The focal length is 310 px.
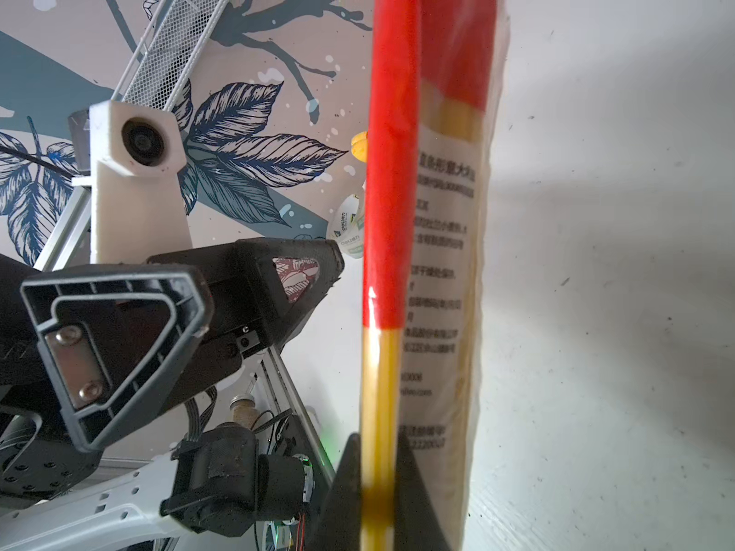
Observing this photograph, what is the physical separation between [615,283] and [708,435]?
0.094m

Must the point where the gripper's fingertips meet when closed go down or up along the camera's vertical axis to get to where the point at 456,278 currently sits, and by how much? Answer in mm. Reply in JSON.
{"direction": "up", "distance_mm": 48}

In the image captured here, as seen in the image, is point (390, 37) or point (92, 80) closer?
point (390, 37)

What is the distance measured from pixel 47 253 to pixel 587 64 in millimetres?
717

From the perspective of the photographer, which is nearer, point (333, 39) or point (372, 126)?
point (372, 126)

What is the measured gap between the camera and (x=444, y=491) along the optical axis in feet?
0.289

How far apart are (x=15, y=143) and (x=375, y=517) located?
0.647 meters

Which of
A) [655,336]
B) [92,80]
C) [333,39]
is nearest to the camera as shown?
[655,336]

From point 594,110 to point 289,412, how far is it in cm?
50.1

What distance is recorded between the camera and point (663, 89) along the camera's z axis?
238mm

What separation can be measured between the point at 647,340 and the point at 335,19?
2.179ft

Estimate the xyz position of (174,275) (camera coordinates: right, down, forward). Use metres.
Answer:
(-0.059, 0.000, 0.098)

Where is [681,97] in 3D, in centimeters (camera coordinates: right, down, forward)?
(24.0, -12.8, 22.6)

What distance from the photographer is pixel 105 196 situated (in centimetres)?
15.0

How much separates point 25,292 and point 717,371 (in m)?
0.324

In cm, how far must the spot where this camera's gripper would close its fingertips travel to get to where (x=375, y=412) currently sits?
3.3

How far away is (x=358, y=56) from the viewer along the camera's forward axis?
60.9 centimetres

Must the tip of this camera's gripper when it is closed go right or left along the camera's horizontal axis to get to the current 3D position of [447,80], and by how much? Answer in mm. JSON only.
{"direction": "right", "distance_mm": 18}

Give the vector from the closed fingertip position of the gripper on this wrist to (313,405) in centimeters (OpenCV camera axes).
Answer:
(-8.2, 13.1, 36.9)

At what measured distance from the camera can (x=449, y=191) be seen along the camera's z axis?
0.079 metres

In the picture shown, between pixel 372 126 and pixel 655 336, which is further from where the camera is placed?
pixel 655 336

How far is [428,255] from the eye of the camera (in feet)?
0.256

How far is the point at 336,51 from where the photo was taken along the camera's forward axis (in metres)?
0.589

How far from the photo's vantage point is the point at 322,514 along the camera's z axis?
0.065m

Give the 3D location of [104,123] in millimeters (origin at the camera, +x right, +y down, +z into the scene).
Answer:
(-122, -66, 147)

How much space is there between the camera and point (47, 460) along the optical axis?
0.200m

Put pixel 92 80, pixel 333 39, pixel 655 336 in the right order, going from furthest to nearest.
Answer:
pixel 333 39 > pixel 92 80 > pixel 655 336
